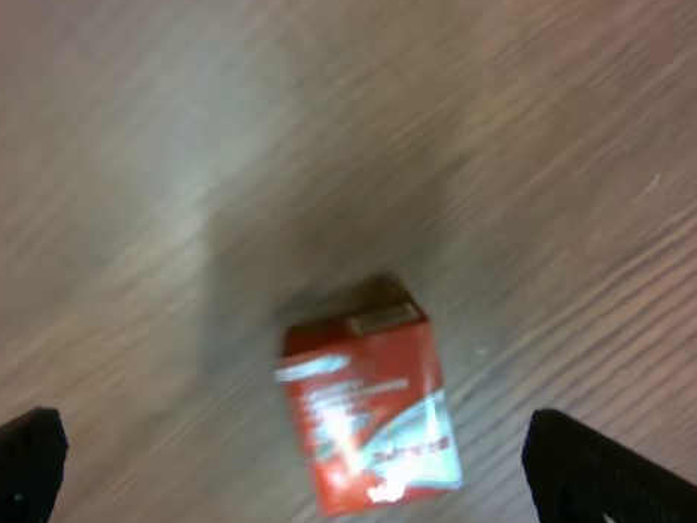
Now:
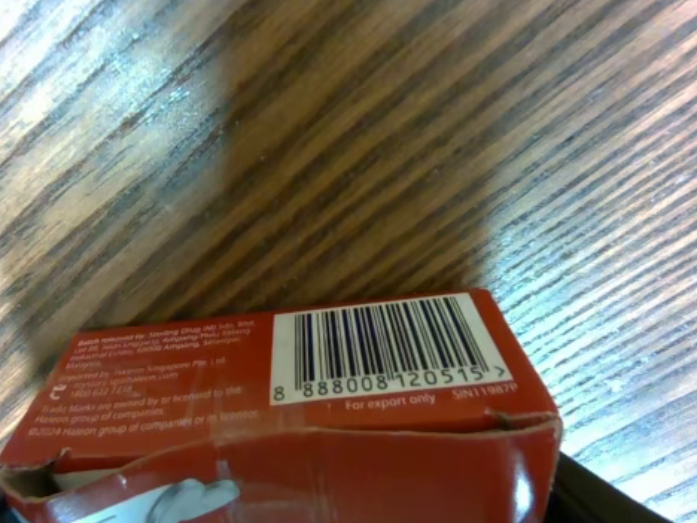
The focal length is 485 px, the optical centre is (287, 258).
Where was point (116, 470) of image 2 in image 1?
[318, 348]
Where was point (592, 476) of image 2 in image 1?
on the gripper
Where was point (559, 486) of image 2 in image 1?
on the gripper
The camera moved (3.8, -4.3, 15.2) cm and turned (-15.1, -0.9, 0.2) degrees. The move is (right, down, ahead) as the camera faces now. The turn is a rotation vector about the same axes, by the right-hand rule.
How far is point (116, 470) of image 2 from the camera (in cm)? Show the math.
Same point in image 1: (318, 348)
Lens distortion: small
Without the rotation = (318, 348) rotated by (15.1, 0.9, -0.2) degrees = (325, 219)
Disparity in y = 219 - 470 = -251 px
Pixels from centre = 219 - 258 = -39 px
Depth = (focal length * move down - pixels from centre * move ahead) / disparity = (485 * (-4.3) - (-39) * 15.2) / (-251) = (-2085.5 - (-592.8)) / (-251) = -1492.7 / (-251) = 5.9 cm
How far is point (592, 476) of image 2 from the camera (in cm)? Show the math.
Same point in image 1: it moves with the camera, so can't triangulate
Estimated depth ≈ 6.4 cm
